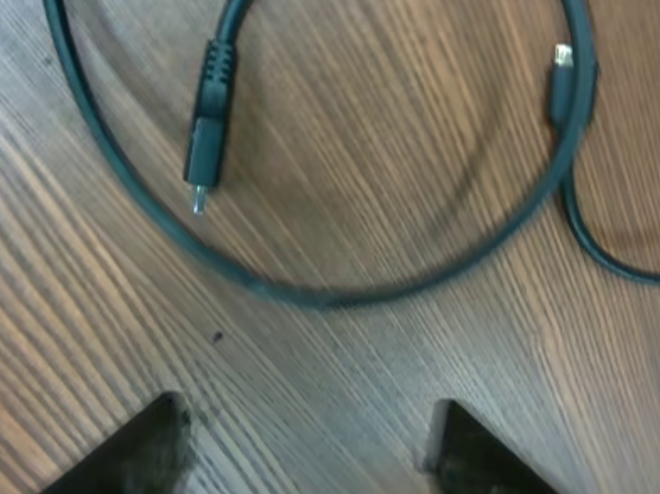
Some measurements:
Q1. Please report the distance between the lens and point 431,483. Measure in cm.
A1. about 26.7 cm

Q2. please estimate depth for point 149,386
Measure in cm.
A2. about 21.7 cm

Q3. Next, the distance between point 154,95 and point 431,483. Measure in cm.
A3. about 21.5 cm

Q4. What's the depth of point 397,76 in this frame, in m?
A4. about 0.184 m

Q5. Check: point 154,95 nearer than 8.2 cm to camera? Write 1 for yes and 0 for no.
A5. 0

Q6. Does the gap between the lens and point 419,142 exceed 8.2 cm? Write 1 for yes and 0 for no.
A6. 1

